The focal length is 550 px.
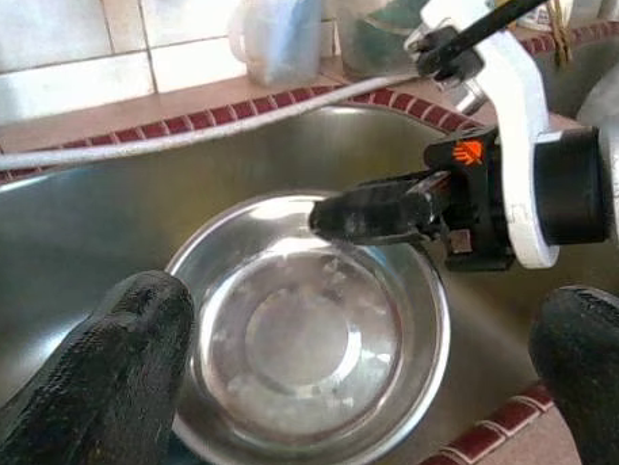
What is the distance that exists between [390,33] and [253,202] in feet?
0.85

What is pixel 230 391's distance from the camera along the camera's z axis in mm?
277

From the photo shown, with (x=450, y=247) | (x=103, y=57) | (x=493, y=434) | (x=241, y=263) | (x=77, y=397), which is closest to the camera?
(x=77, y=397)

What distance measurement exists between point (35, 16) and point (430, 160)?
328mm

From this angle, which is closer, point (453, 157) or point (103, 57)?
point (453, 157)

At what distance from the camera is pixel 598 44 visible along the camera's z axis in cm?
68.6

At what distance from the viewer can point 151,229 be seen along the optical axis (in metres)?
0.44

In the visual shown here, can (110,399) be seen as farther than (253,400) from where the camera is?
No

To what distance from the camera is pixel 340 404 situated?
27.0 centimetres

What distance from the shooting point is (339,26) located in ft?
1.58

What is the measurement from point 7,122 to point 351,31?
0.940 ft

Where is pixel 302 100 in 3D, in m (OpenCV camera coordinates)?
(-0.006, -0.114, 0.482)

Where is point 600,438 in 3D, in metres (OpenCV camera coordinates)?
(0.043, 0.030, 0.077)

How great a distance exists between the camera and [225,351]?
282 millimetres

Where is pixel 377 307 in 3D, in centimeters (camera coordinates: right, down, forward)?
(3.6, 3.9, 28.5)

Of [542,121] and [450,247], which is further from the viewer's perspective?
[450,247]

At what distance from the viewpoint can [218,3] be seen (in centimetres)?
48.8

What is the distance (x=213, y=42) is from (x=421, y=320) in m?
0.34

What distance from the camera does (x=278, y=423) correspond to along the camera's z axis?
26.9 cm

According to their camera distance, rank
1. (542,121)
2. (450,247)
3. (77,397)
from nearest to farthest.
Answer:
(77,397)
(542,121)
(450,247)

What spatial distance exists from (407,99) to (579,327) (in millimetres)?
411

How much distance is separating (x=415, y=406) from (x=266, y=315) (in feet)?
0.30

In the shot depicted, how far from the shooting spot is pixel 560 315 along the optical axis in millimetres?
91
